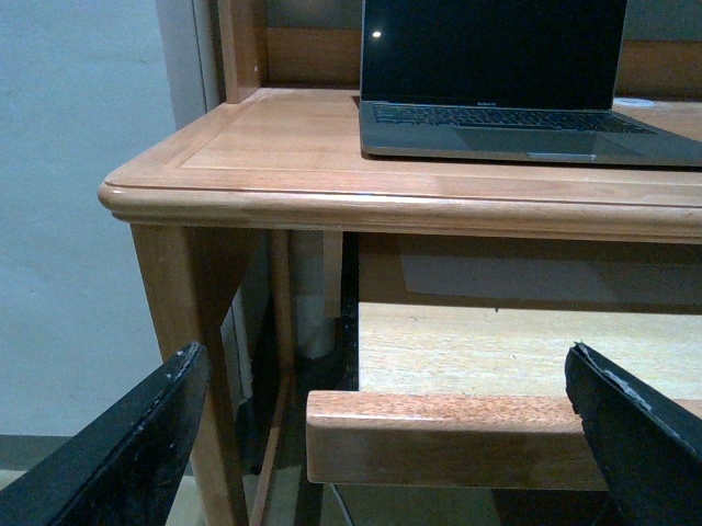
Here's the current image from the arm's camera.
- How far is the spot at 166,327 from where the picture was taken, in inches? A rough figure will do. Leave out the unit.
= 14
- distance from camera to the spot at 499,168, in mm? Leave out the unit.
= 347
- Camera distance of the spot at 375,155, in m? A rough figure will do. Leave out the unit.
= 0.37
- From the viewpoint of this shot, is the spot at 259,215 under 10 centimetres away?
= no
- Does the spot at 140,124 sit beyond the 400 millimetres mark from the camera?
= yes
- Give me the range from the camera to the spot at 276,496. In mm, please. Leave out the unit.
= 865
